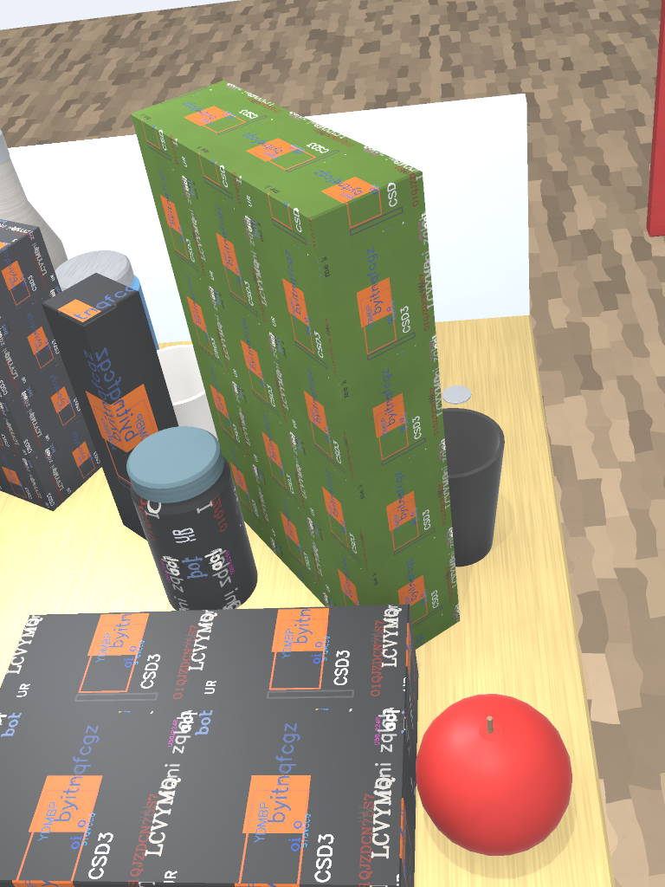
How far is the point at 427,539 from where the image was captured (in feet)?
1.824

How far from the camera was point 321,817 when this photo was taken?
1.500ft

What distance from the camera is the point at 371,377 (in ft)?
1.547

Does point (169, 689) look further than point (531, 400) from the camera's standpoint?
No

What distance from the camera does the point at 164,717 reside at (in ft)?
1.679

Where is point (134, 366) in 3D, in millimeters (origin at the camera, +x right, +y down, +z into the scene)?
(-122, -47, 621)

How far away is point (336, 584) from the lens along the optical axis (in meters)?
0.597

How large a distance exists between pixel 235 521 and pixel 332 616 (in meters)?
0.097

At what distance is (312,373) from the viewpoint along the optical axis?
482 millimetres

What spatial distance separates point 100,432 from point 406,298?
0.901 feet

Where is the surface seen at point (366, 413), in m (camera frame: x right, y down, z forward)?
(0.016, -0.014, 0.481)

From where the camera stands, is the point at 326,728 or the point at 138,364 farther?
the point at 138,364

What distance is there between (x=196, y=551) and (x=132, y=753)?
13.6 cm

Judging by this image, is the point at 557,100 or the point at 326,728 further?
the point at 557,100

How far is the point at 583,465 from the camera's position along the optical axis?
1.923 meters

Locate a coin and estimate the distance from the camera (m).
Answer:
(456, 394), 0.786 m

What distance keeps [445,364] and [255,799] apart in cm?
44.2

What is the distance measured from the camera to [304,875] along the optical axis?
437mm
